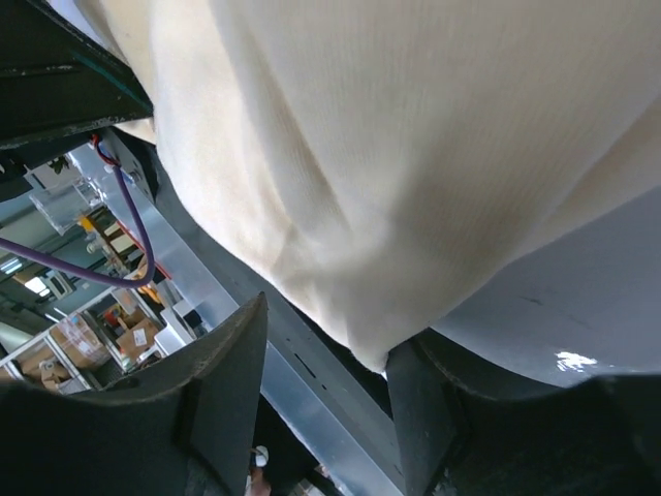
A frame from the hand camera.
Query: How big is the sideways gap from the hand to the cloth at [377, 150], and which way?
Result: Right 1.2 centimetres
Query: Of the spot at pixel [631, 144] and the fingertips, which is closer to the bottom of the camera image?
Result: The fingertips
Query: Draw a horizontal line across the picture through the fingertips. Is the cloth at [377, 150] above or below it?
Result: Above
